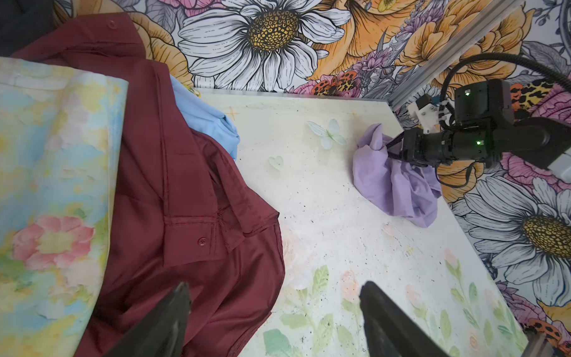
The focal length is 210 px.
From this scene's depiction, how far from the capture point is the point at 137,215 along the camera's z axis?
233mm

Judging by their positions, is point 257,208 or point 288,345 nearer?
point 257,208

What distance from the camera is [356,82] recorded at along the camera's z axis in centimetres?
64.9

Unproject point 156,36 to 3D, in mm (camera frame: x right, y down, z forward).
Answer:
(-218, -223, 344)

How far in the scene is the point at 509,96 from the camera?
1.210ft

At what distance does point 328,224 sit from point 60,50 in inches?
17.98

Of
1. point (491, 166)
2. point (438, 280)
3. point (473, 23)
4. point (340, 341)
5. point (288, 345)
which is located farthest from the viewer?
point (473, 23)

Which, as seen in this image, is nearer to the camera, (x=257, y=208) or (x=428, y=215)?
(x=257, y=208)

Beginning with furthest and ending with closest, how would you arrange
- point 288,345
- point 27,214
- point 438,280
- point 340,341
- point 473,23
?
point 473,23 → point 438,280 → point 340,341 → point 288,345 → point 27,214

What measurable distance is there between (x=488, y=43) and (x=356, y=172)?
51.1cm

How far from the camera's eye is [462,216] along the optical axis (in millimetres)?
693

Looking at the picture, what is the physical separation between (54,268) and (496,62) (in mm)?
932

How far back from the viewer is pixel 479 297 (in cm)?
53.4

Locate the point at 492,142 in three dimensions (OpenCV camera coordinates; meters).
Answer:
(0.342, -0.056, 0.364)

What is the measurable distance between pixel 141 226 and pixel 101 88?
0.14 m

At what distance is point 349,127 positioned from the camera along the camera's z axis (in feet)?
1.98

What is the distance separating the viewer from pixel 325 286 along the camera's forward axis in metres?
0.37

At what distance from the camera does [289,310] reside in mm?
331

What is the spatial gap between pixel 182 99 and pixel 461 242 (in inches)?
29.20

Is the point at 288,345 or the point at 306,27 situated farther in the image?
the point at 306,27

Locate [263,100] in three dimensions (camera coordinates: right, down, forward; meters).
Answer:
(-0.055, -0.174, 0.499)

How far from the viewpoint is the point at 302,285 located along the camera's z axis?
1.170 ft

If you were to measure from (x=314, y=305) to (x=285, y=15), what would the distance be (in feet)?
1.59
